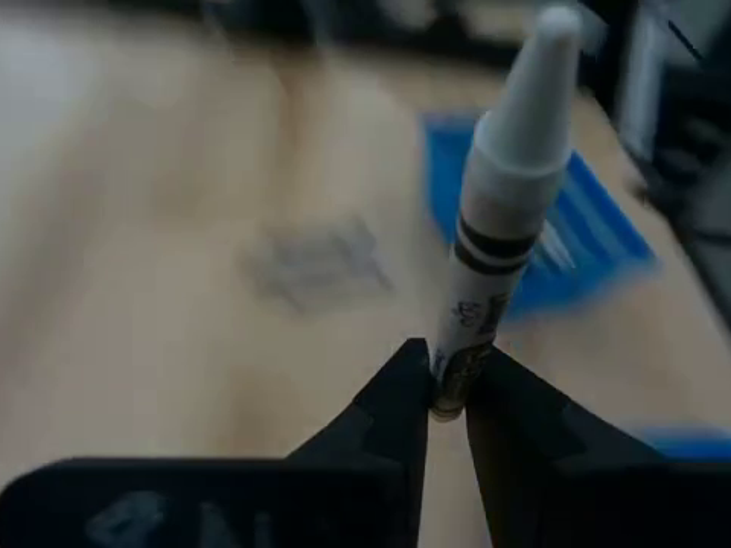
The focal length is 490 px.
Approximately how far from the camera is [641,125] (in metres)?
0.48

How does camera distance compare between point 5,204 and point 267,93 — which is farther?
point 267,93

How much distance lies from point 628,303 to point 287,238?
25.0 centimetres

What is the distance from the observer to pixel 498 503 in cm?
7.8

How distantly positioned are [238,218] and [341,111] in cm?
16.9

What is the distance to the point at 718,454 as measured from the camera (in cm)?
21.4

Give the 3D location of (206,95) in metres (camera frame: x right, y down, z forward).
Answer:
(-0.142, -0.161, 0.457)

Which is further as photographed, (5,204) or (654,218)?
(654,218)

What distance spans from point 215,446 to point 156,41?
0.43m

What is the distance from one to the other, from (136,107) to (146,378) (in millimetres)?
264

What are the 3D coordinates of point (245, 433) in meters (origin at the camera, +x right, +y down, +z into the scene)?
(-0.061, 0.082, 0.259)

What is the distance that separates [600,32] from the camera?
537 millimetres

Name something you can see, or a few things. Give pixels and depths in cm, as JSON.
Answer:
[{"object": "silvery grey crayon", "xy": [500, 198], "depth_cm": 5.5}]

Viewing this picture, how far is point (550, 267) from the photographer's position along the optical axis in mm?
351

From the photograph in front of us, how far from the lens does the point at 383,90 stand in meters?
0.50

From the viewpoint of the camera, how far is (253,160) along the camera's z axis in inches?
15.88

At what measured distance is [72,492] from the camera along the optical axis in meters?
0.04

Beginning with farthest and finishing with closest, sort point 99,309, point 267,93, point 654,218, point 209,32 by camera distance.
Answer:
point 209,32 > point 267,93 > point 654,218 > point 99,309
